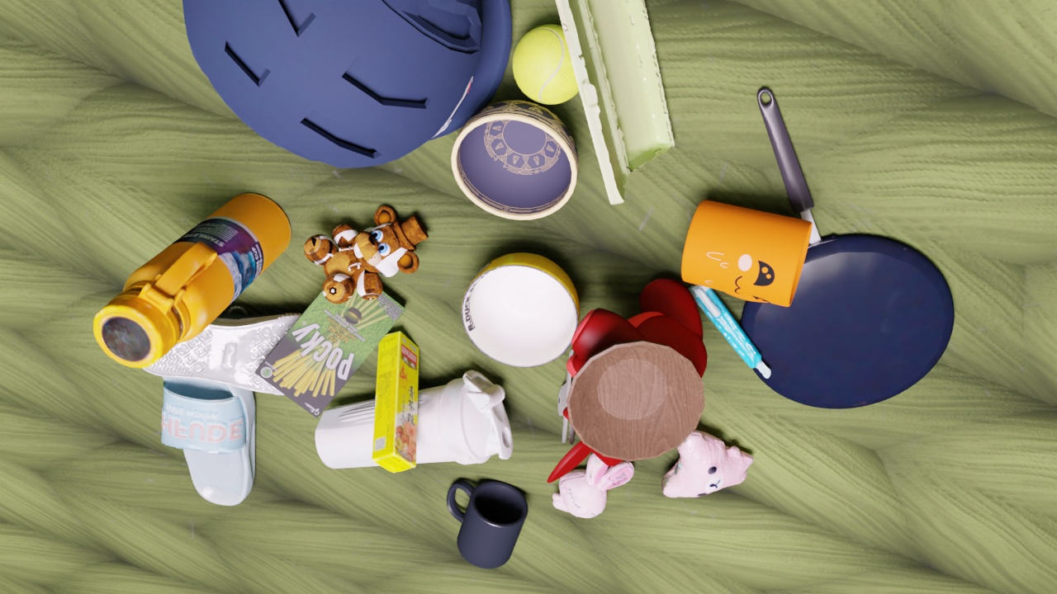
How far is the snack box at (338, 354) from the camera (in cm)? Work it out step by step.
Opposite edges: (387, 292), (294, 402)
Physical size parallel to the image plane ≈ 15.3 cm
Apparent size = √((387 - 294)² + (402 - 292)²) = 144 px
Focal length ≈ 760 px
Depth = focal length × physical size / apparent size = 760 × 15.3 / 144 = 80.8 cm
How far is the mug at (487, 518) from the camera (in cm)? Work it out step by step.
Opposite edges: (487, 479), (487, 568)
Physical size parallel to the image plane ≈ 11.0 cm
Apparent size = 568 - 479 = 89 px
Depth = focal length × physical size / apparent size = 760 × 11.0 / 89 = 93.9 cm
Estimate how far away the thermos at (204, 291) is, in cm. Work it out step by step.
Opposite edges: (104, 353), (284, 211)
Physical size parallel to the image plane ≈ 21.3 cm
Apparent size = √((284 - 104)² + (353 - 211)²) = 229 px
Depth = focal length × physical size / apparent size = 760 × 21.3 / 229 = 70.7 cm
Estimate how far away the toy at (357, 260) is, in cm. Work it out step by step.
Opposite edges: (324, 282), (427, 235)
Physical size parallel to the image plane ≈ 11.4 cm
Apparent size = √((427 - 324)² + (282 - 235)²) = 113 px
Depth = focal length × physical size / apparent size = 760 × 11.4 / 113 = 76.7 cm
